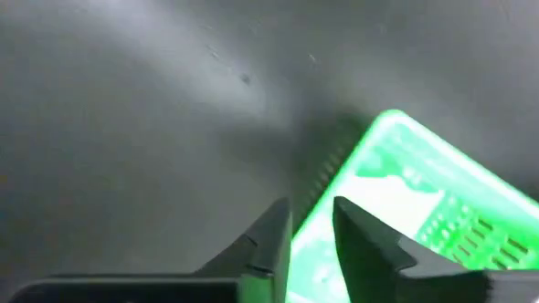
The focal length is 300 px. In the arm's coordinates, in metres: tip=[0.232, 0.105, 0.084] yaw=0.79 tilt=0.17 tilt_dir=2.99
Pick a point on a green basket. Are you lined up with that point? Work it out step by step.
Green basket: at (406, 177)
Where the gripper would land: (321, 159)
Gap right in the picture ~ 0.056 m
Gap up in the picture ~ -0.011 m
Picture right, in the arm's axes = (cos(yaw), sin(yaw)) = (cos(0.79), sin(0.79)) = (0.704, 0.710)
Picture up, in the arm's axes = (-sin(yaw), cos(yaw)) = (-0.710, 0.704)
Move = gap right * picture right + gap up * picture up = 0.056 * (0.704, 0.710) + (-0.011) * (-0.710, 0.704) = (0.047, 0.032) m
Goal = tip + move = (0.232, 0.105) + (0.047, 0.032) = (0.279, 0.137) m
Distance to move = sqrt(0.047**2 + 0.032**2) = 0.057 m
Lined up (within 0.02 m)? 0.057 >= 0.02, so no
